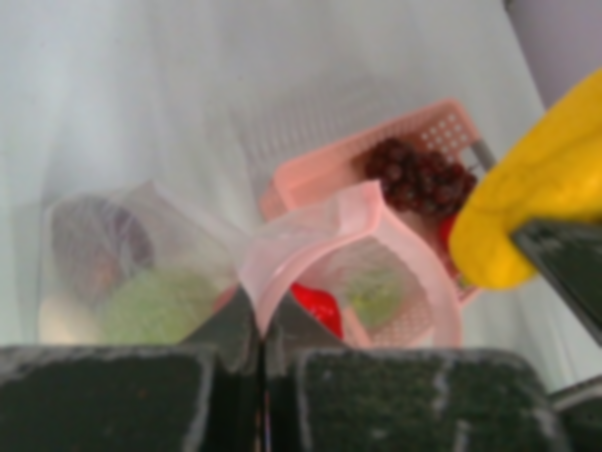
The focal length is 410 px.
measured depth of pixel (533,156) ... 183 mm
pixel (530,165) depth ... 182 mm
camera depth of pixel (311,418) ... 32 mm
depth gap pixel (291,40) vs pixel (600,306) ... 372 mm
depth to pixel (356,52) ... 593 mm
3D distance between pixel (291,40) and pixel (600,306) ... 487 mm
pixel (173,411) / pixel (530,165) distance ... 191 mm
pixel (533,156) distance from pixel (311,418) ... 186 mm
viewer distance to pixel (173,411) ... 30 mm
